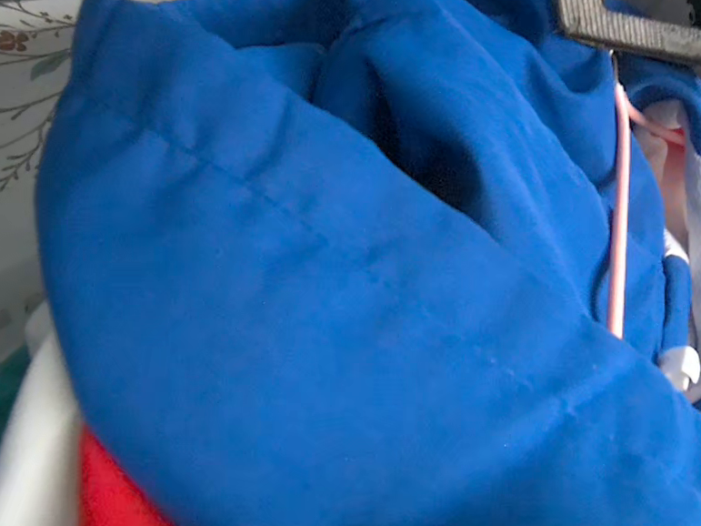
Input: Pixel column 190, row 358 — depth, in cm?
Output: 11.8 centimeters
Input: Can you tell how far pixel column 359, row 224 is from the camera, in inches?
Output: 4.8 inches
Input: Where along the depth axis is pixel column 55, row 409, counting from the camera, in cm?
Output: 12.1 centimeters
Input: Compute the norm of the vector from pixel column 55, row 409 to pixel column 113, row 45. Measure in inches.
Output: 2.5 inches
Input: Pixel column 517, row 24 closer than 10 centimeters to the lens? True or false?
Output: False
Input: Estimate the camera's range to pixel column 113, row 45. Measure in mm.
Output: 139 millimeters
